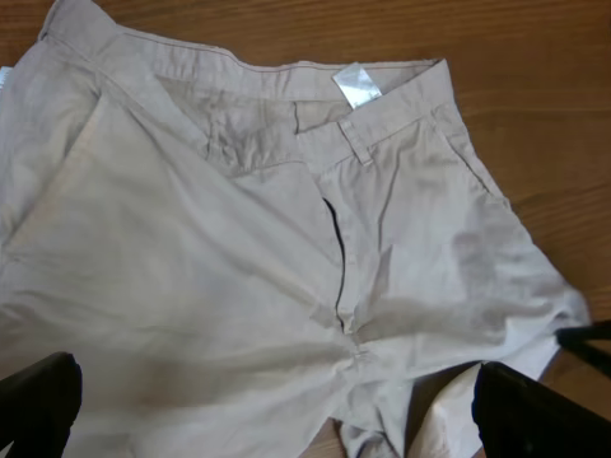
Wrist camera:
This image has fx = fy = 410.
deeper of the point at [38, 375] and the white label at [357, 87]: The white label at [357, 87]
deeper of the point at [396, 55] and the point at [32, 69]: The point at [396, 55]
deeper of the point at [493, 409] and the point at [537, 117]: The point at [537, 117]
